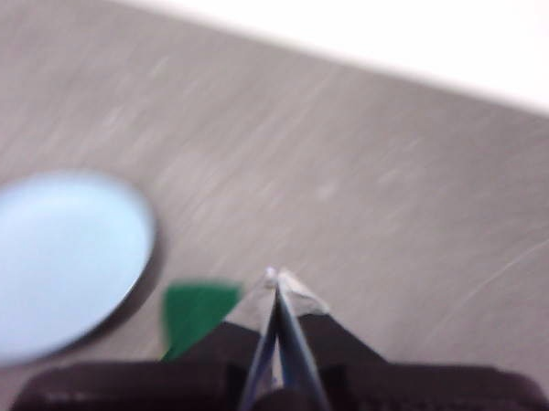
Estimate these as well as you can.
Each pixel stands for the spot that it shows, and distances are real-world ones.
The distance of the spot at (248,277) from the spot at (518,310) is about 27 centimetres.
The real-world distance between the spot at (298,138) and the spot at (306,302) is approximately 50 centimetres.
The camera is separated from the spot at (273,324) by 11 centimetres.
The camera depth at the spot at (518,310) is 41 centimetres.
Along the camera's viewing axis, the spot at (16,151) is 52 centimetres out.
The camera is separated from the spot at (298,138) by 59 centimetres.
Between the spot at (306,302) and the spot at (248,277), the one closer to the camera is the spot at (306,302).
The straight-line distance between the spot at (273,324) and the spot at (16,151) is 53 centimetres.
